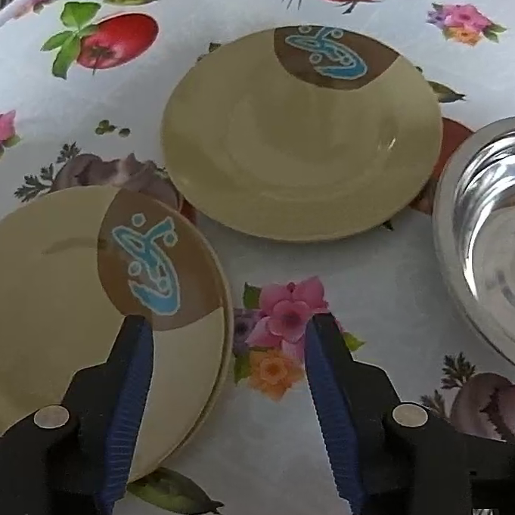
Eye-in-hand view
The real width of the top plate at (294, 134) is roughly fifteen centimetres.
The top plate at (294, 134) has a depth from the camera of twenty-five centimetres.
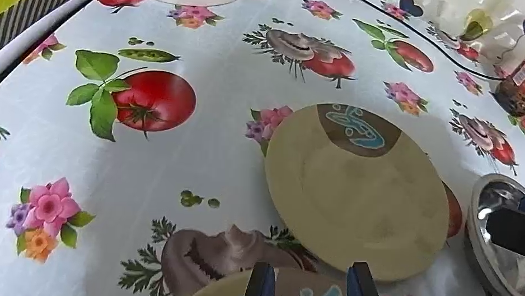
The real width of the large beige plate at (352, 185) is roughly fifteen centimetres.
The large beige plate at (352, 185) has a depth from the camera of twenty-six centimetres.
